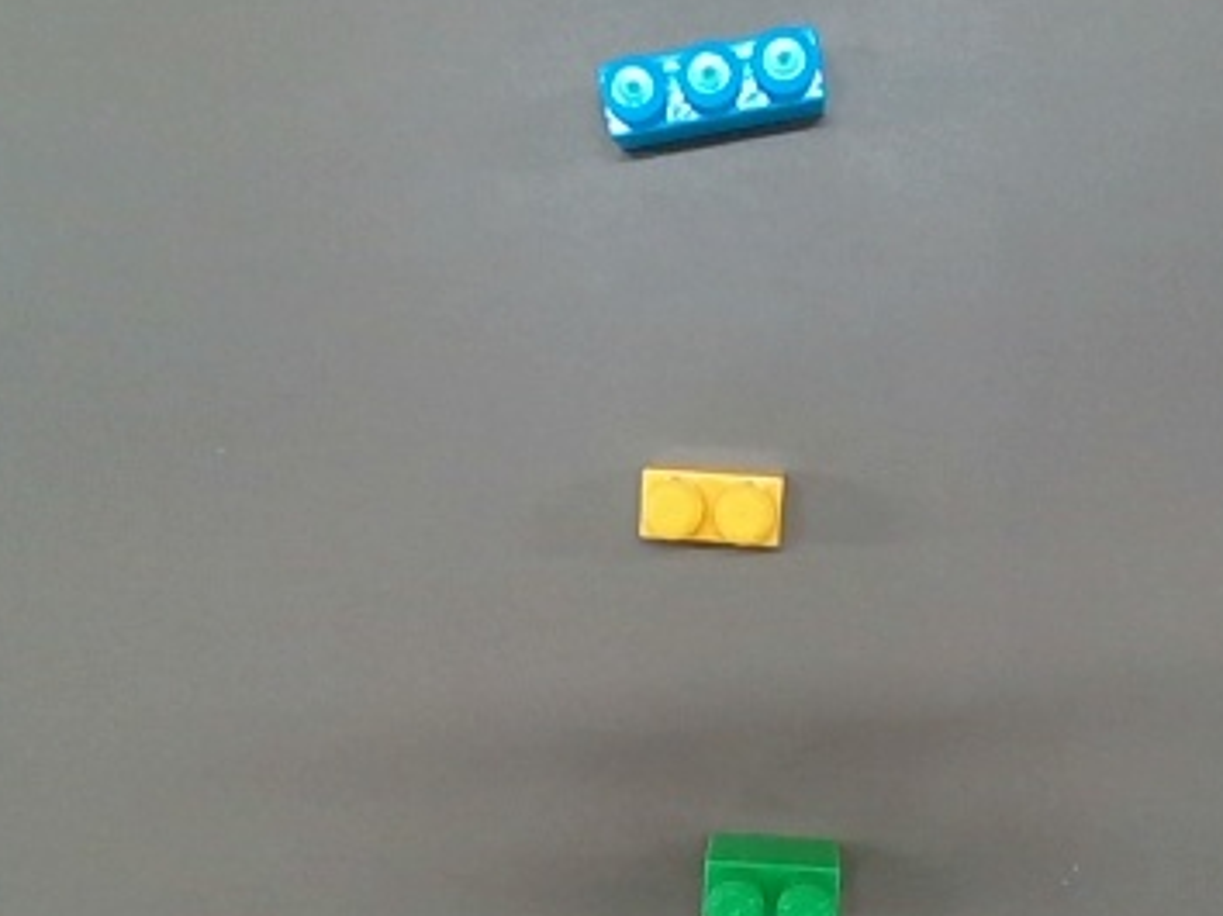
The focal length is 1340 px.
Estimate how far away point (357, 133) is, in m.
0.612
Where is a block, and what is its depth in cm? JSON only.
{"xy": [765, 81], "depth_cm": 56.6}
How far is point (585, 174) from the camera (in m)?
0.611
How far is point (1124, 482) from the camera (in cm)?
62.3
